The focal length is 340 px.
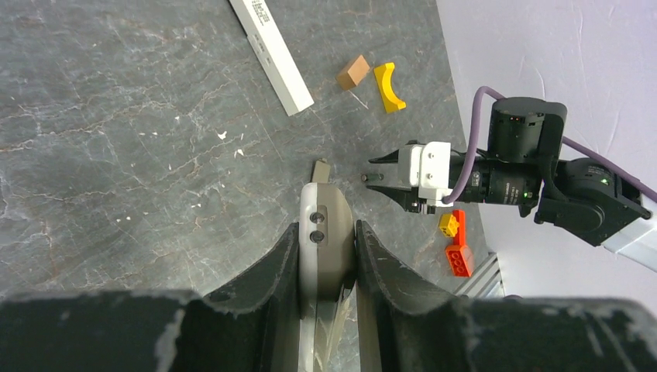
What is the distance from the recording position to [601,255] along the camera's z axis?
678 millimetres

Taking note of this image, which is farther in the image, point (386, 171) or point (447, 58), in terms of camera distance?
point (447, 58)

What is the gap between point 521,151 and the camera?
34.6cm

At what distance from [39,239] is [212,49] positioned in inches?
8.93

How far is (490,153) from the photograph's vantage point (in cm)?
37.2

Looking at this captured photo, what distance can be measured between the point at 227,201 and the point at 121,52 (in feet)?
0.523

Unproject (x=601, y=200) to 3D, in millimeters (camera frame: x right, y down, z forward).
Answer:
(259, 13, 321)

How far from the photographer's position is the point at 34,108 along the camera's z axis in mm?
241

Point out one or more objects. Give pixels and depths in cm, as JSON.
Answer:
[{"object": "remote control", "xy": [331, 213], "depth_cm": 12.4}]

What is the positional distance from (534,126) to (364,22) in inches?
13.09

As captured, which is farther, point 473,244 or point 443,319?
point 473,244

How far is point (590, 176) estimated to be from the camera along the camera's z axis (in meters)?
0.335

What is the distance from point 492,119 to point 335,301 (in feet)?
1.029

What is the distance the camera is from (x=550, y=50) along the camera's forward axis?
0.664m

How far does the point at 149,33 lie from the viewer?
303mm

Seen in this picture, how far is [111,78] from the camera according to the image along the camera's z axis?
0.278 meters

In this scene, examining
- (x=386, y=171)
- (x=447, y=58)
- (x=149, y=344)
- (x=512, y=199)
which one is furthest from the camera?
(x=447, y=58)

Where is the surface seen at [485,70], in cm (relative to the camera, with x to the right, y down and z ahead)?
(34.1, -26.1, 74.9)
